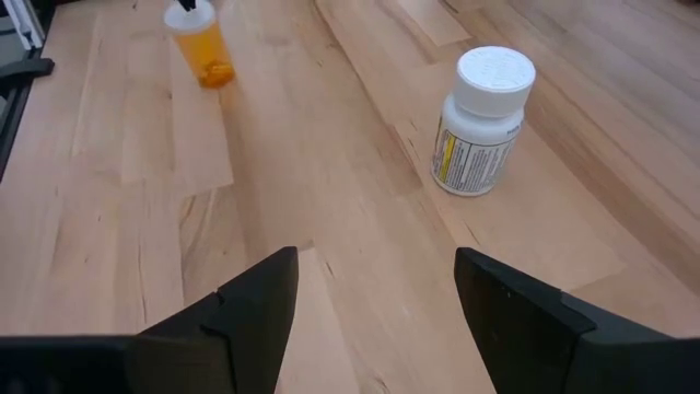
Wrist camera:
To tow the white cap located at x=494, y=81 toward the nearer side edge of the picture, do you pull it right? Yes
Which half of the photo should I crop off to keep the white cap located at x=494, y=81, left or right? Left
